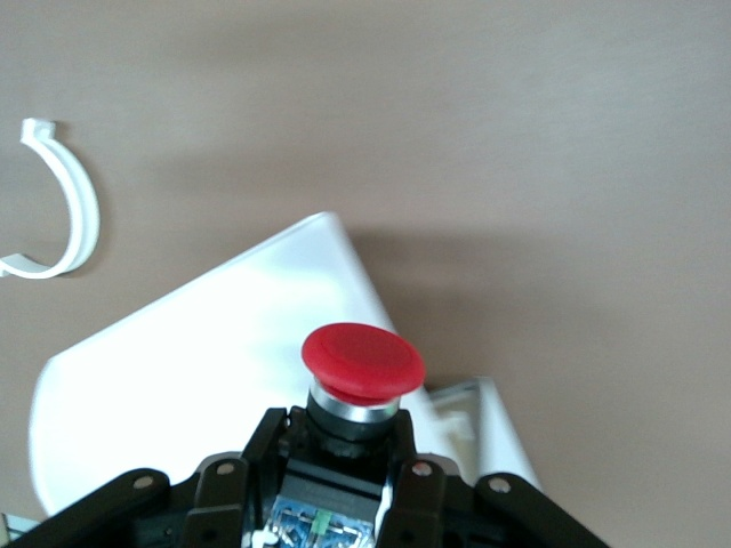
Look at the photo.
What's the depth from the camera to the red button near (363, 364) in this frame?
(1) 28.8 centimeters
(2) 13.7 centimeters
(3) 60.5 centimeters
2
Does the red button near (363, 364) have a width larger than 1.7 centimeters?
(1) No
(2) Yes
2
